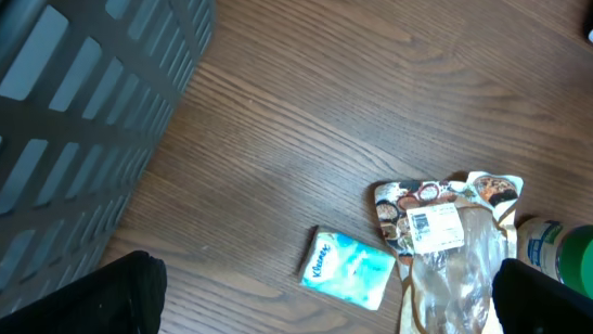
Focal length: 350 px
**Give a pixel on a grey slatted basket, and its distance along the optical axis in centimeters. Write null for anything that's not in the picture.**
[75, 81], 12.8 centimeters

